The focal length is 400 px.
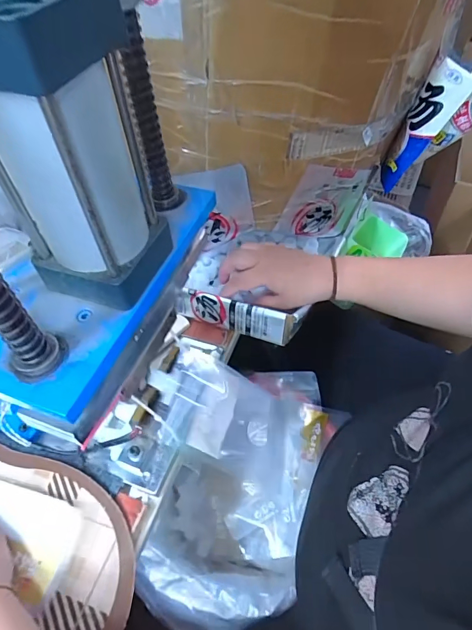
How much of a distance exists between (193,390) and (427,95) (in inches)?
18.94

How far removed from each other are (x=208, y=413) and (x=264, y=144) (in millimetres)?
308

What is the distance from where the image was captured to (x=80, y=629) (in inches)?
14.01

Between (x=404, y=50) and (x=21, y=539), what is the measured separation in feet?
2.046

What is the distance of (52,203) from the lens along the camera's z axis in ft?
0.761

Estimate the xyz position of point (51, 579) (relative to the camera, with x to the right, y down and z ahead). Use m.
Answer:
(-0.175, 0.250, 0.376)

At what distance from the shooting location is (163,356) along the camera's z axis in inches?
18.75

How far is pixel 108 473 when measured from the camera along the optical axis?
17.38 inches

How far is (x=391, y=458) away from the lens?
14.05 inches

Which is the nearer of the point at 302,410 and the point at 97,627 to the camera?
the point at 97,627

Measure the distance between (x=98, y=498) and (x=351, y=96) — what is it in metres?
0.513

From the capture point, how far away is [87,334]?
0.269m

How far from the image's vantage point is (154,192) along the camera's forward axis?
34.3 cm

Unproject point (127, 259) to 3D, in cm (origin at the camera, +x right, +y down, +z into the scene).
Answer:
(-7.4, -3.8, 27.1)

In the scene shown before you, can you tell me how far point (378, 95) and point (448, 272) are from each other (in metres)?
0.216

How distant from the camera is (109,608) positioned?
36.8 centimetres

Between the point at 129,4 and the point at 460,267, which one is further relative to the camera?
the point at 460,267

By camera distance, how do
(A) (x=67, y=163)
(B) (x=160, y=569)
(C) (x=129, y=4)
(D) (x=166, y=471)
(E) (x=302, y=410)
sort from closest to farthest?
1. (A) (x=67, y=163)
2. (C) (x=129, y=4)
3. (D) (x=166, y=471)
4. (B) (x=160, y=569)
5. (E) (x=302, y=410)

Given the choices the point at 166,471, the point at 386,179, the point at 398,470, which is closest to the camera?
the point at 398,470

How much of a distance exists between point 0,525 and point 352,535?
1.137 feet

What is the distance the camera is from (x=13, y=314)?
22.2 cm

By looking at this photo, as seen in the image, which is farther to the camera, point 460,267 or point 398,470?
point 460,267

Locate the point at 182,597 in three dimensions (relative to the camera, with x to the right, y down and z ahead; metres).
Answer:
(-0.068, 0.363, 0.511)
